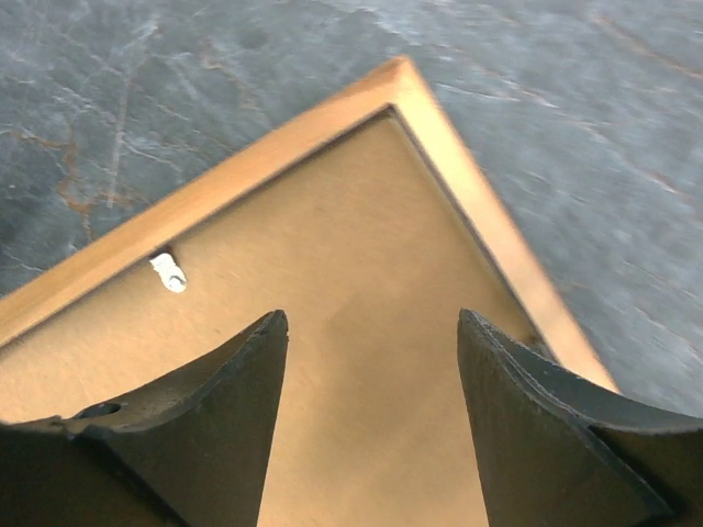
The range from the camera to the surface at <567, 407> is seven centimetres.
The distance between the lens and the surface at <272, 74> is twenty-one centimetres.
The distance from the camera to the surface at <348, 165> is twenty centimetres.
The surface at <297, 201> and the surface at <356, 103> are five centimetres apart.
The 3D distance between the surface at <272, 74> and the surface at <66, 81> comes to nine centimetres.
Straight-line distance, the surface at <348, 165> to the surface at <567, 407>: fifteen centimetres.
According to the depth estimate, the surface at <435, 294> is twenty centimetres from the camera.
